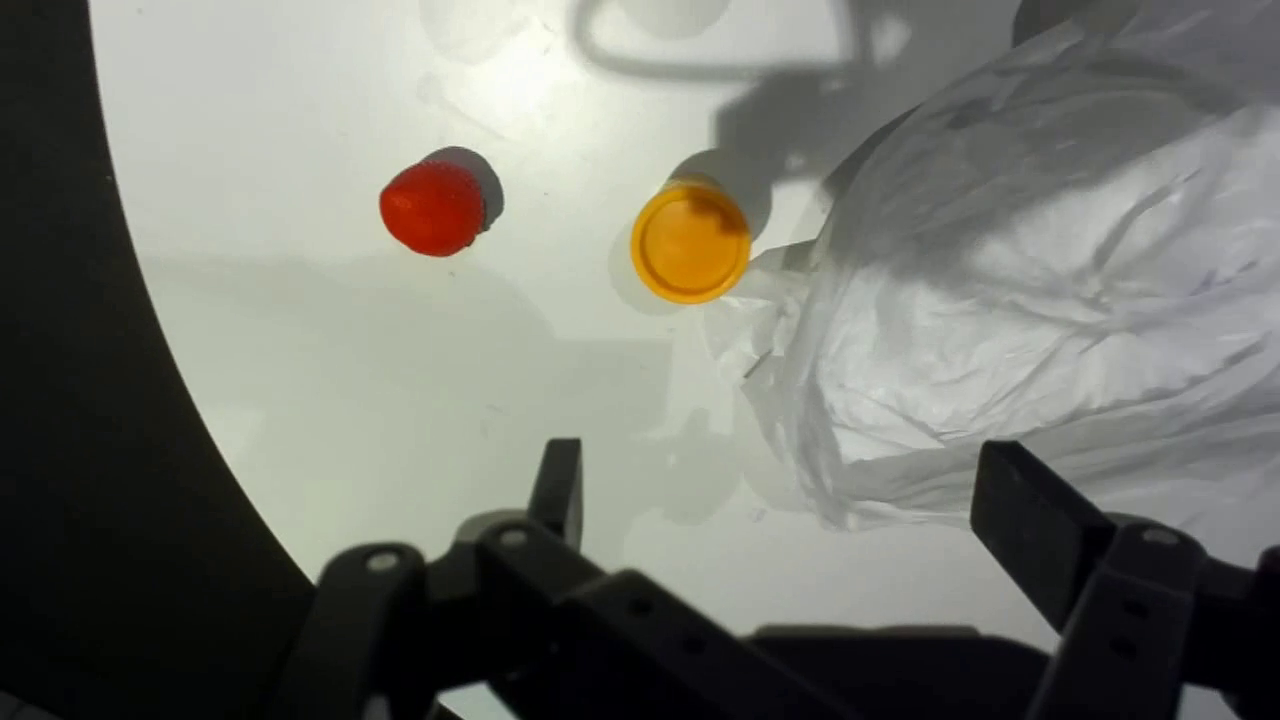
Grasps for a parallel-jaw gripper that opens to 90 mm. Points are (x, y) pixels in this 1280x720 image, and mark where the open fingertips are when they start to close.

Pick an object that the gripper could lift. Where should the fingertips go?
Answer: [[614, 221], [771, 232]]

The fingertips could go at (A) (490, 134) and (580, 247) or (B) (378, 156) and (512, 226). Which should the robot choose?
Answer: B

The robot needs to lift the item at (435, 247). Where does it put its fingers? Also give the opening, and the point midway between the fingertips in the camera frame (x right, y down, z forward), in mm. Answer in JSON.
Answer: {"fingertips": [[391, 149], [487, 257]], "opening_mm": 63, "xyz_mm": [-92, -73, 336]}

